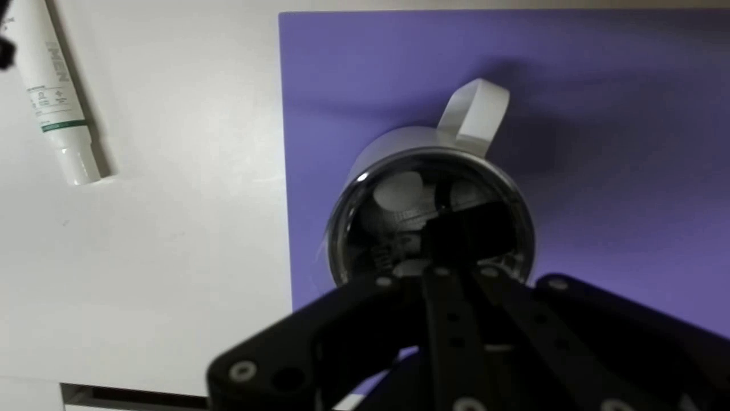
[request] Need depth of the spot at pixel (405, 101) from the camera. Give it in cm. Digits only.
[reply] 25.2
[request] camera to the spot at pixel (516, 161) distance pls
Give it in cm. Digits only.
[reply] 25.9
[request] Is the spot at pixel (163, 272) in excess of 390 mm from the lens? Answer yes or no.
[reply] No
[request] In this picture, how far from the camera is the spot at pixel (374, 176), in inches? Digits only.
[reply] 6.6
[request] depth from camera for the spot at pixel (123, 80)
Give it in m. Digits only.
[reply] 0.256
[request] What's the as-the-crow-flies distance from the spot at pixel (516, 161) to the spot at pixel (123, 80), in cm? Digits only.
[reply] 24.6
